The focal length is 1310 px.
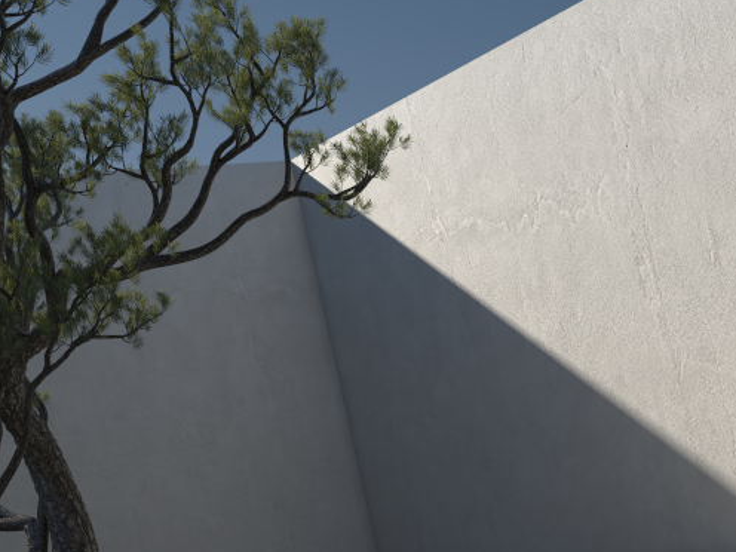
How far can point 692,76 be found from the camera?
19.5 feet

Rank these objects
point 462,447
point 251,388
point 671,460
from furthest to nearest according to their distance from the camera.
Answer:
point 251,388 > point 462,447 > point 671,460

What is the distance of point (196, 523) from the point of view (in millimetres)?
7633

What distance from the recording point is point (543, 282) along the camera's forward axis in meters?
6.83

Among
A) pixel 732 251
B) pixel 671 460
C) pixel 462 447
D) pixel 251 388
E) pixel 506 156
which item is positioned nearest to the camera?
pixel 732 251

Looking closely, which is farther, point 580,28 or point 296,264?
point 296,264

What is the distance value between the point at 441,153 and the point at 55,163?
2.64 meters

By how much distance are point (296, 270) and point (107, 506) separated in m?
1.97

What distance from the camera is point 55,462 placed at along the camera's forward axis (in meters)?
4.24

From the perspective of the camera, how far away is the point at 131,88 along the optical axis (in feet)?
11.8

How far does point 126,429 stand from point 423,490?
1780 mm

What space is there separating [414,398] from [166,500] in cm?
157

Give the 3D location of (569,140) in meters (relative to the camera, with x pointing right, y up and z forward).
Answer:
(1.00, 0.67, 6.59)

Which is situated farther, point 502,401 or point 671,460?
point 502,401

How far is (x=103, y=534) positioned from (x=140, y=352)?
108cm

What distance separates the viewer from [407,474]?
26.1ft

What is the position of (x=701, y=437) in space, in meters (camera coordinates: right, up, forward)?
(1.57, -0.75, 6.07)

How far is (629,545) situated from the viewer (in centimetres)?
650

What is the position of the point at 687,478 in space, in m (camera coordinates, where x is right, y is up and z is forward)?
(1.53, -0.97, 6.16)

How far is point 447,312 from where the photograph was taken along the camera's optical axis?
7.48 metres

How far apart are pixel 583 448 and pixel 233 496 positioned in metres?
2.26

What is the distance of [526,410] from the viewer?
7033 millimetres
